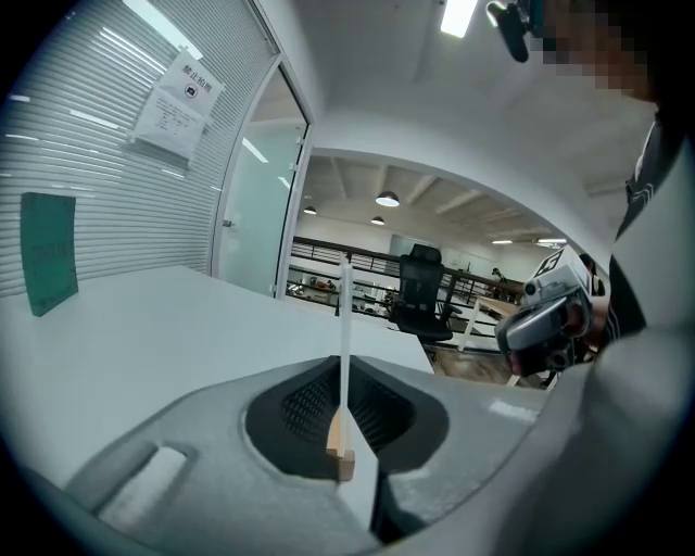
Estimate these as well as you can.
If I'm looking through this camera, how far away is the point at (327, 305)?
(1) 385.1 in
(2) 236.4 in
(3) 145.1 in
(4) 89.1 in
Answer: (4)
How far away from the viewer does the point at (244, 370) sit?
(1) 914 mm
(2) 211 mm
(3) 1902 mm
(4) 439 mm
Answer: (2)
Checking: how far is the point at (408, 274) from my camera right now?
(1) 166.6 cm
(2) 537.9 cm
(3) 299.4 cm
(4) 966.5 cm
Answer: (1)
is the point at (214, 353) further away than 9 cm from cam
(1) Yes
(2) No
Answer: (1)
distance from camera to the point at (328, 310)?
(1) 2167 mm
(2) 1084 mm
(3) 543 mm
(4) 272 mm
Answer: (1)
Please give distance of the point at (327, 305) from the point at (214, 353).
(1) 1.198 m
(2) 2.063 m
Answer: (2)
